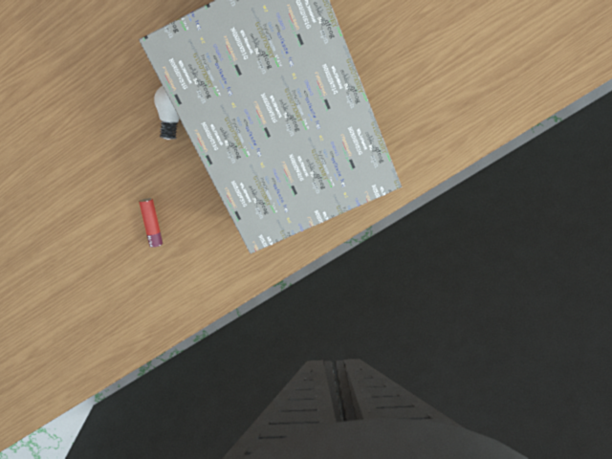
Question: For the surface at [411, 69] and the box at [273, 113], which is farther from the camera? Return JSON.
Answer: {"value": "surface at [411, 69]"}

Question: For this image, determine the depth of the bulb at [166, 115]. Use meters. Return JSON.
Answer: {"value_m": 0.444}

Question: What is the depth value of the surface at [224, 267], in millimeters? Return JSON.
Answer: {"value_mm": 523}

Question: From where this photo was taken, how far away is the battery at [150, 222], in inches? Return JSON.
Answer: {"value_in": 19.2}

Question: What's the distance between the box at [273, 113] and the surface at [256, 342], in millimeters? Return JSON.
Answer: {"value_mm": 829}

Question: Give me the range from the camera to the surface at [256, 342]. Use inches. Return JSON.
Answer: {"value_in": 44.3}

